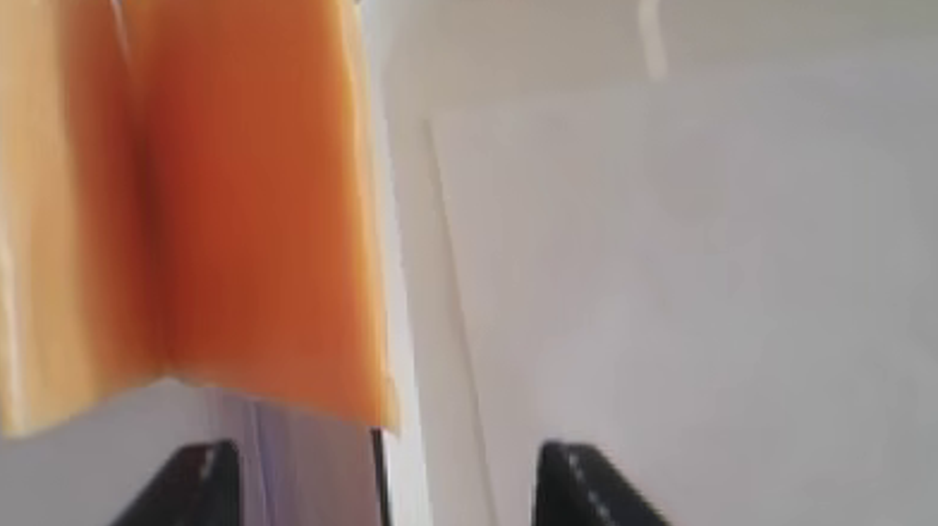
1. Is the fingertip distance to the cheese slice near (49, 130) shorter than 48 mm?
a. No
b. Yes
a.
